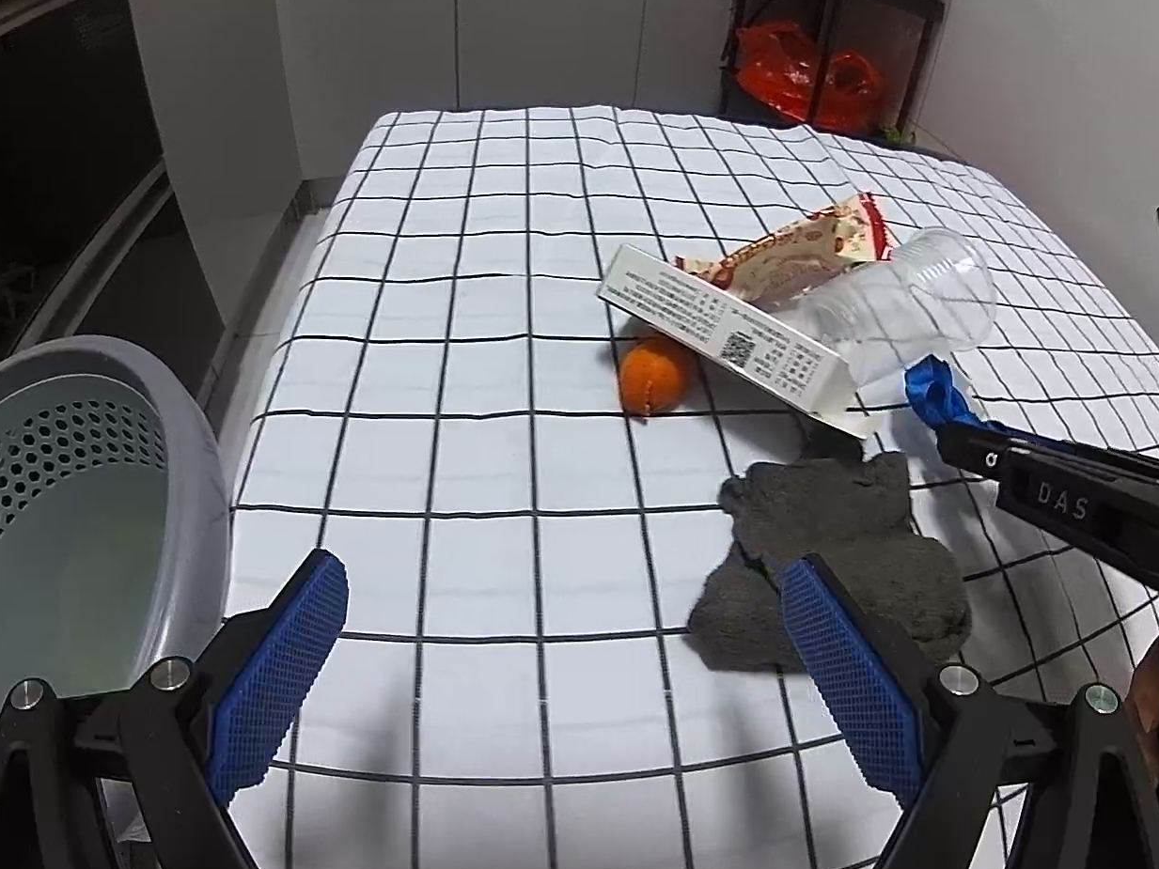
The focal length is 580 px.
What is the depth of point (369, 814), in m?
0.129
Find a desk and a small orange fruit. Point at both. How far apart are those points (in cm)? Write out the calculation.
Desk: pixel (472, 522), depth ≈ 20.2 cm
Small orange fruit: pixel (652, 379), depth ≈ 22.9 cm
Gap across the image ≈ 8.6 cm
Depth gap = 22.9 - 20.2 = 2.7 cm
Straight-line distance = sqrt(gap across the image^2 + depth gap^2) = sqrt(8.6^2 + 2.7^2) = 9.0 cm
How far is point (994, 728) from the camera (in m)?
0.052
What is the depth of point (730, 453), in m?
0.229
